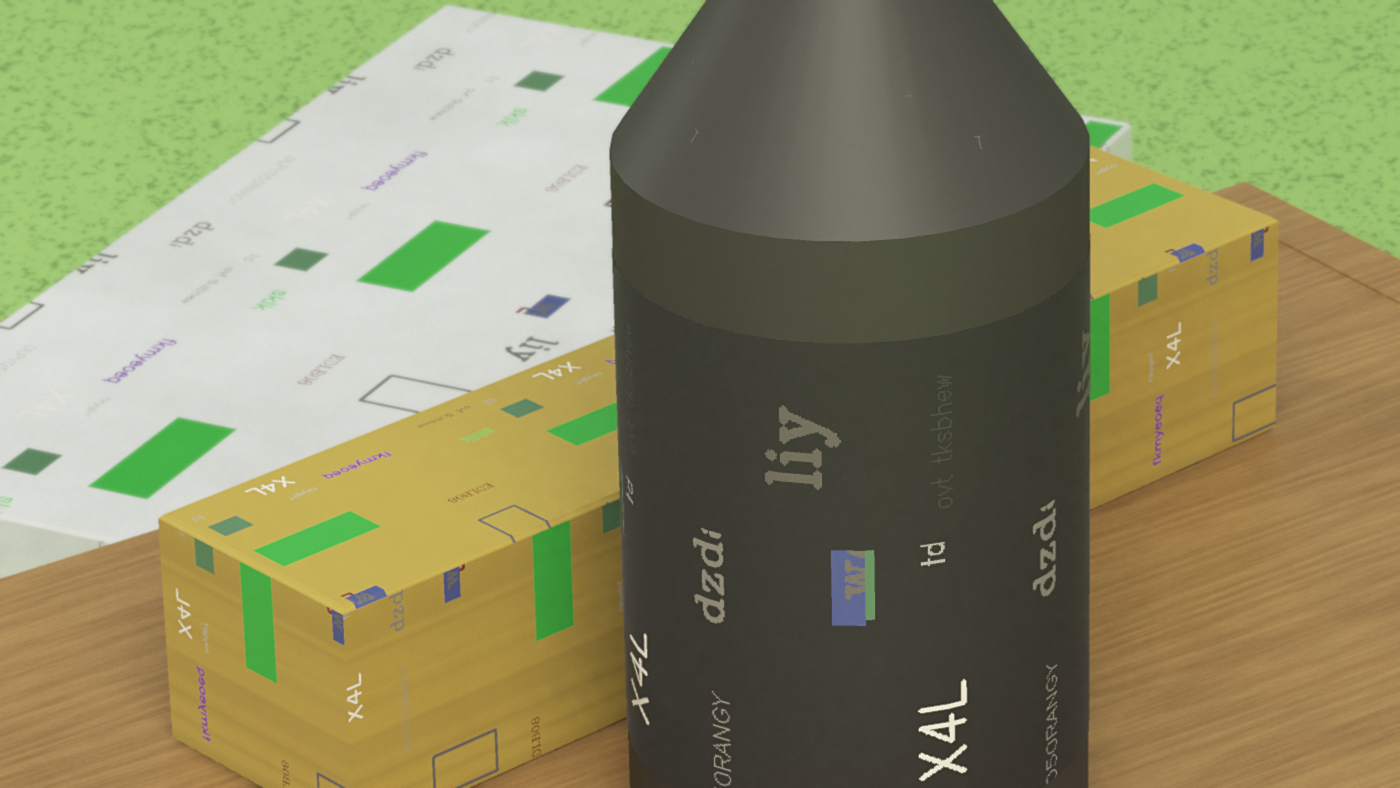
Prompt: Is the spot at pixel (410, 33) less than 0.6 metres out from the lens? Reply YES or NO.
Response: NO

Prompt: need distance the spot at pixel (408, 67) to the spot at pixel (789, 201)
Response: 0.71 metres

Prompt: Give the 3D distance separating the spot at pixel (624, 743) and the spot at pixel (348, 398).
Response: 0.45 metres

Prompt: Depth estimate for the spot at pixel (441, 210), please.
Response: 1.48 metres

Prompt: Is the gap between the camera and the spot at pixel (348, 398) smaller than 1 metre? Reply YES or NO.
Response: NO

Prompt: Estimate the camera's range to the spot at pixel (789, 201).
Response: 0.86 metres

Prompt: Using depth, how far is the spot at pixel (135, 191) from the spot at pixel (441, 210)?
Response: 0.17 metres

